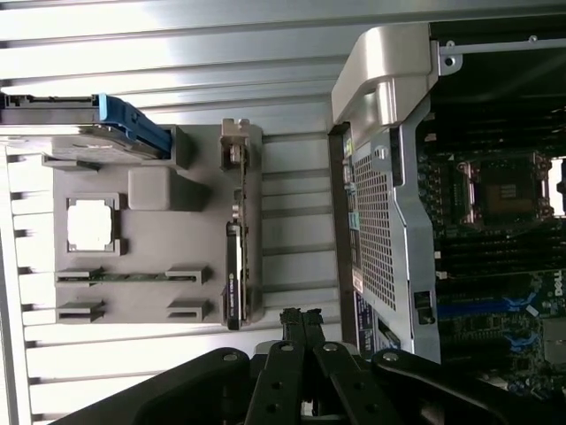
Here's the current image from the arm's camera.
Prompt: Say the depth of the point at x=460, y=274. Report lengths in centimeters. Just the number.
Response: 34.2

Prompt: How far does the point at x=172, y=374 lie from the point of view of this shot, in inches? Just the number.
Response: 3.7

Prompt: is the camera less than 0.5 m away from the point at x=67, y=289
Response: yep

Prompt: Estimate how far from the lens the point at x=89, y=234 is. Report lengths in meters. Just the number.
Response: 0.346

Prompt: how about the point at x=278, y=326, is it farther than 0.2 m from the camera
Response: yep

